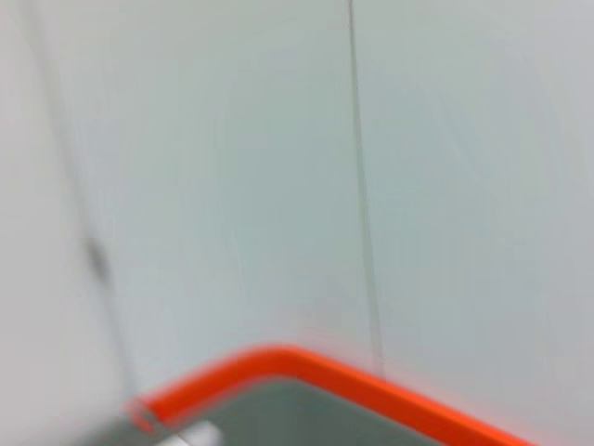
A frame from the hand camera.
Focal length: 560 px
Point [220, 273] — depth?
approximately 53.0 centimetres
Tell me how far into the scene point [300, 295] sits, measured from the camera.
approximately 45.4 centimetres
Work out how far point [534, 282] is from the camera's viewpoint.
approximately 30.7 centimetres
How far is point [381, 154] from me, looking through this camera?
approximately 35.0 centimetres
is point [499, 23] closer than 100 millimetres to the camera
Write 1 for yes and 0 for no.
0
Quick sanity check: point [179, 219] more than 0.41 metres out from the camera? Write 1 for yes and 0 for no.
1
